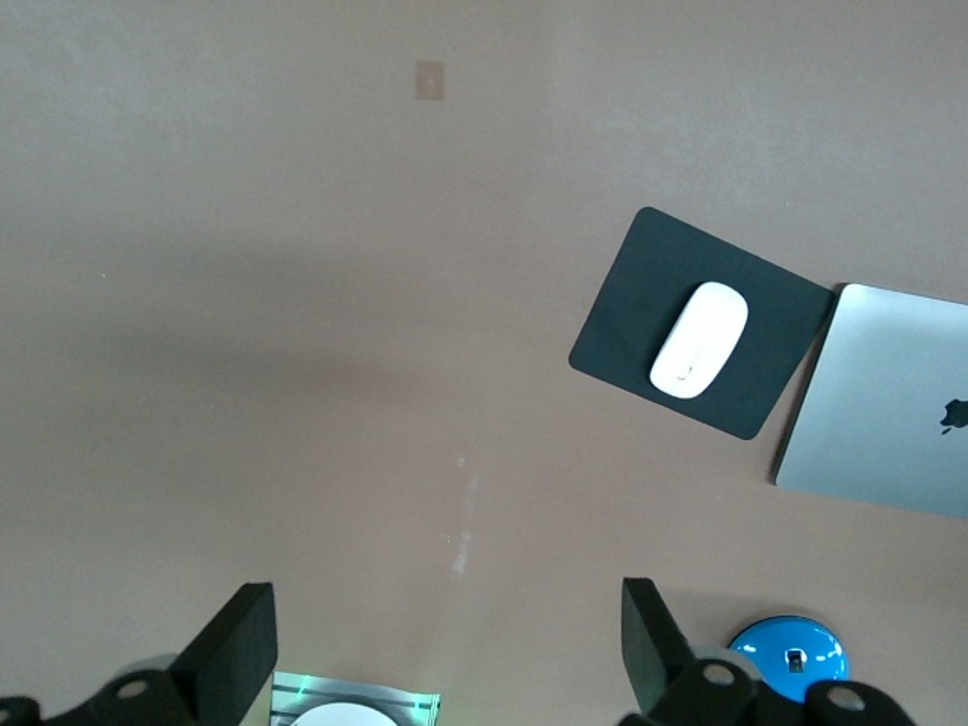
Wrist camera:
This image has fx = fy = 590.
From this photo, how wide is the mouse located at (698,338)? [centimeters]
Approximately 5.8 cm.

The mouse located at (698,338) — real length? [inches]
Approximately 4.4 in.

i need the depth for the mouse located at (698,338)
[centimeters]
Approximately 52.8 cm.

